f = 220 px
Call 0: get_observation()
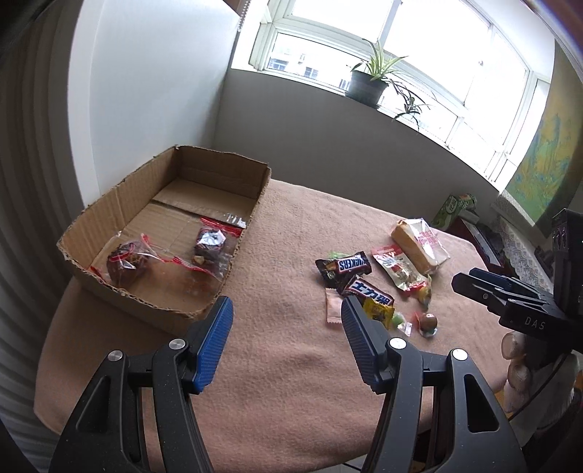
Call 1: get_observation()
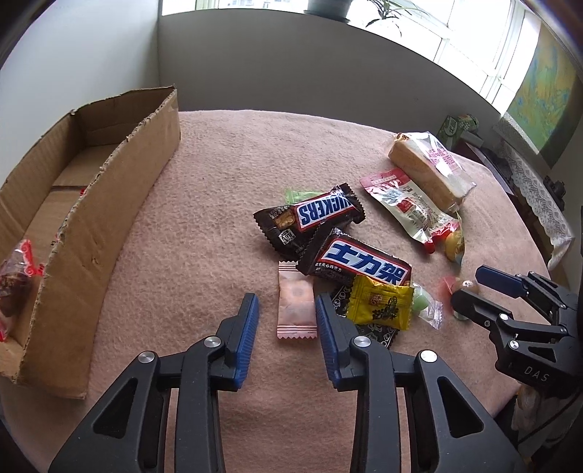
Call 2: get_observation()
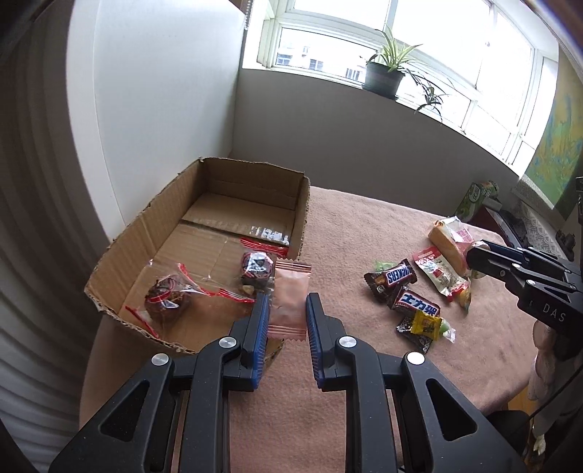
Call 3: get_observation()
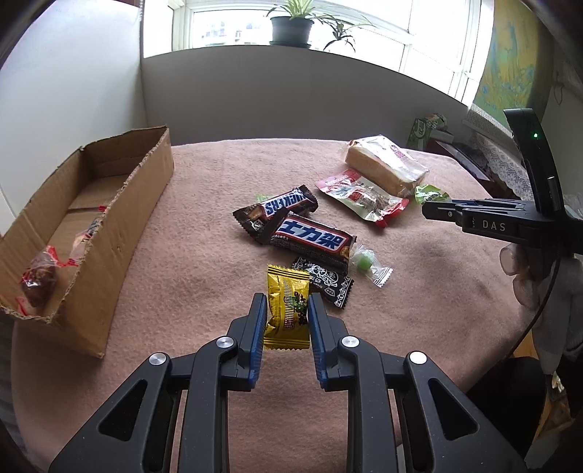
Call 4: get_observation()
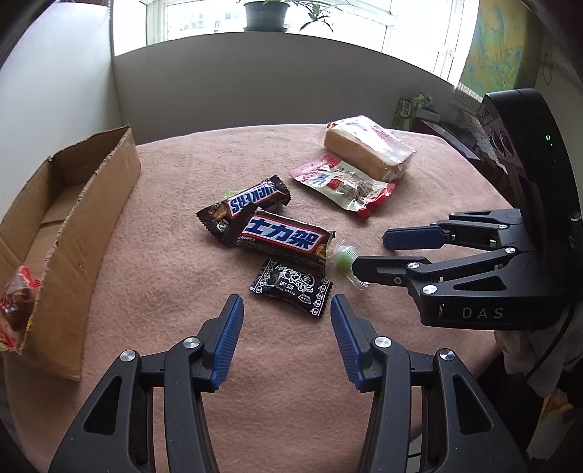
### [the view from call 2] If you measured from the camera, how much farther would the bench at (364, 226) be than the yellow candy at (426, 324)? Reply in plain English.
That's about 14.5 cm.

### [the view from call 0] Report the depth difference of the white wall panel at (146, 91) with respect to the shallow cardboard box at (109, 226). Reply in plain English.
3.1 cm behind.

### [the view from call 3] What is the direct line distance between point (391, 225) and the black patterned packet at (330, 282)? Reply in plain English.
That's roughly 12.1 cm.

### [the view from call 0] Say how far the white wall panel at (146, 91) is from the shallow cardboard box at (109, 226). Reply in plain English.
About 21.8 cm.

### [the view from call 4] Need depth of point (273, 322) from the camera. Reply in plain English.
Looks like 13.7 cm.

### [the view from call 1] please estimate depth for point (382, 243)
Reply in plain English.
17.2 cm, roughly.

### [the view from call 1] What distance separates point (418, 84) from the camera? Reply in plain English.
I'd estimate 58.2 cm.

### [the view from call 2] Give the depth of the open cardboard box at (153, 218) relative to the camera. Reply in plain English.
The camera is 22.5 cm from the open cardboard box at (153, 218).

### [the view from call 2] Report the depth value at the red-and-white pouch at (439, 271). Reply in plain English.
Approximately 28.7 cm.

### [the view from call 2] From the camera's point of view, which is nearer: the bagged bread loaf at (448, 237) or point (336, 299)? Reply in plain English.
Going with point (336, 299).

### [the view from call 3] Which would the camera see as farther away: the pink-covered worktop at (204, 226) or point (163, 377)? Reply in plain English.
That would be the pink-covered worktop at (204, 226).

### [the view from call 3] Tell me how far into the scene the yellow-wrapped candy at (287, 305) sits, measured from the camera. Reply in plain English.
The camera is 11.2 cm from the yellow-wrapped candy at (287, 305).

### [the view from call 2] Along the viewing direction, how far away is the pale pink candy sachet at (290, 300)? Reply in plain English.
Estimated at 12.2 cm.

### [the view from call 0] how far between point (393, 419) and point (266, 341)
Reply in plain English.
Roughly 17.4 cm.

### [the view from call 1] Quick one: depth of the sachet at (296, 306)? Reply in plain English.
Roughly 12.4 cm from the viewpoint.

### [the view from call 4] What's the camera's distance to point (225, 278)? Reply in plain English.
Somewhere near 15.4 cm.

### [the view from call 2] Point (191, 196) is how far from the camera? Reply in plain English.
I'd estimate 30.2 cm.

